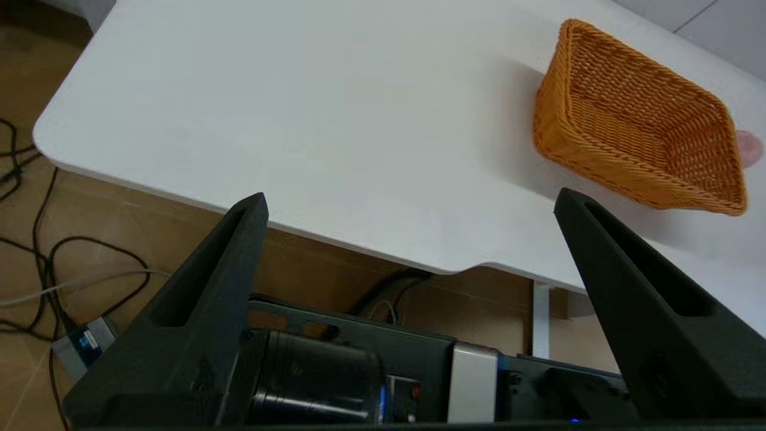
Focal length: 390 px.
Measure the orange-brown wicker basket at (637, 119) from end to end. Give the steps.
Real size ≈ 28.9 cm
Opposite edges: (543, 78), (744, 179)
Apparent size = √((744 − 543)² + (179 − 78)²) = 225 px
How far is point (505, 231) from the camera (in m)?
0.448
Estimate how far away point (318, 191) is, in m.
0.382
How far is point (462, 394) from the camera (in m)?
0.372
